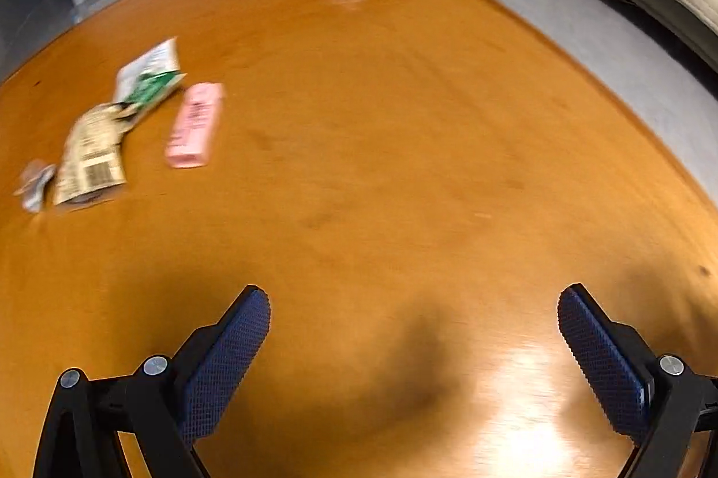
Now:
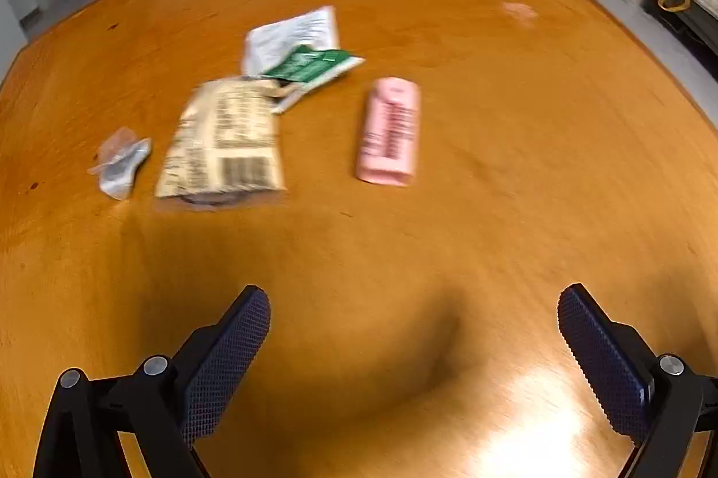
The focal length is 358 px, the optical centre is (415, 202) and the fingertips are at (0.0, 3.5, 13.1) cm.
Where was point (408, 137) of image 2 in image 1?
[203, 127]
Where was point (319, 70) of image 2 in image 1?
[155, 90]
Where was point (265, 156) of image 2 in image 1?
[108, 160]
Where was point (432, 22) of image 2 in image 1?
[260, 28]
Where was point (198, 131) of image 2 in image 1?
[73, 151]
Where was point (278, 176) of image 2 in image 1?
[119, 173]
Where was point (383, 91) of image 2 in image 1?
[191, 96]
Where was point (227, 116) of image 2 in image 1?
[87, 137]
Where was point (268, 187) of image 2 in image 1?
[114, 182]
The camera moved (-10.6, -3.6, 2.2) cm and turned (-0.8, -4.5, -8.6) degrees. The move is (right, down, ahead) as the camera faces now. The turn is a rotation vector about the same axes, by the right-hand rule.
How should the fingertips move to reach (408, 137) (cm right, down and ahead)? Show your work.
Same point in image 1: (203, 127)
Lens distortion: too large to triangulate
Depth by eye ≈ 17.8 cm
Right of the camera = (x - centre x) · depth / focal length = (408 - 415) · 17.8 / 358 = -0.3 cm
Down from the camera = (y - centre y) · depth / focal length = (137 - 202) · 17.8 / 358 = -3.2 cm
From the fingertips = (right, down, depth) - fingertips = (-0.3, -3.2, 17.8) - (0.0, 3.5, 13.1) = (-0.3, -6.7, 4.7) cm
Between the fingers? no
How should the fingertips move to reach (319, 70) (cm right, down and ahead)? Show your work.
Same point in image 1: (155, 90)
Lens distortion: too large to triangulate
Depth by eye ≈ 19.5 cm
Right of the camera ≈ -5.7 cm
Down from the camera ≈ -7.8 cm
From the fingertips = (right, down, depth) - fingertips = (-5.7, -7.8, 19.5) - (0.0, 3.5, 13.1) = (-5.7, -11.3, 6.4) cm
Between the fingers? no
